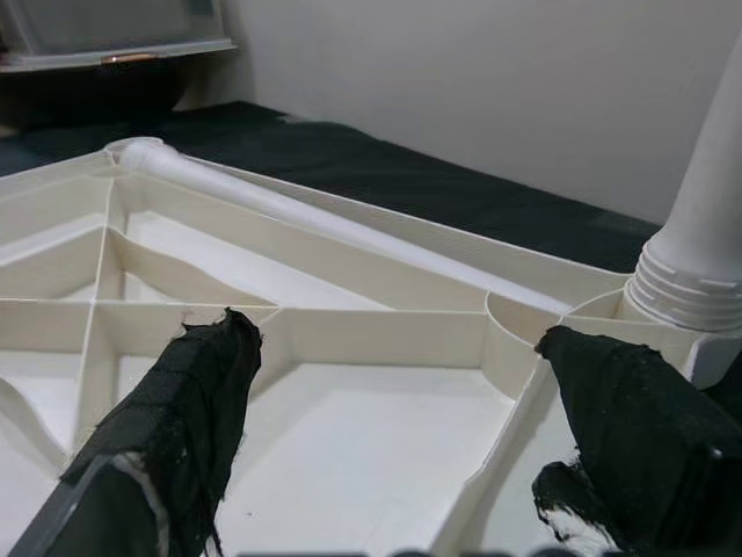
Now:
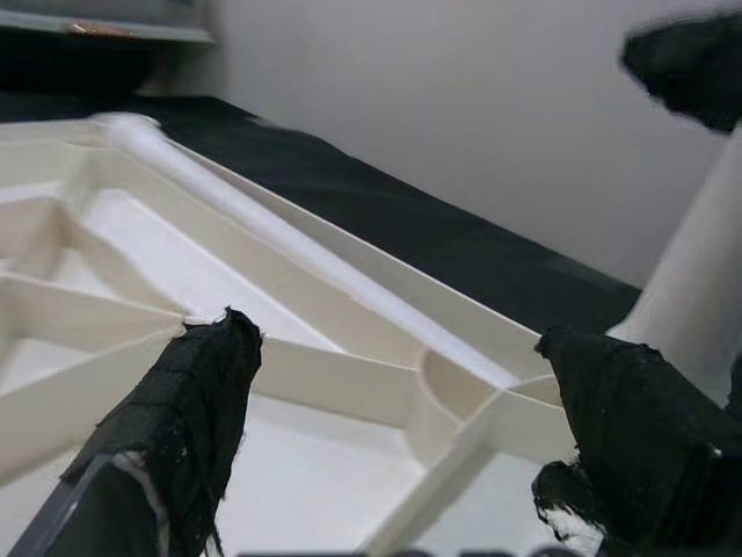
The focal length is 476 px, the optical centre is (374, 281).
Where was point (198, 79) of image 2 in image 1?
[228, 86]
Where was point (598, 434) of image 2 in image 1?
on the gripper
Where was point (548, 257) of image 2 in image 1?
[590, 214]
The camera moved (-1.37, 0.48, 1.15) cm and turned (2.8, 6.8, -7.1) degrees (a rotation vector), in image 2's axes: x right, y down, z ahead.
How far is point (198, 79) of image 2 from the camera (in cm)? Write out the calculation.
Match in image 1: (228, 86)
Lens distortion: small
Corrected for the turn = (228, 86) rotated by (-2.8, -6.8, 7.1) degrees = (192, 85)
Parallax in x = 192 - 198 = -6 px, too small to triangulate
Estimated depth ~ 83.4 cm
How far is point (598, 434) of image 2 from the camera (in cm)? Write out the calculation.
Match in image 1: it moves with the camera, so can't triangulate
Estimated depth ~ 8.2 cm
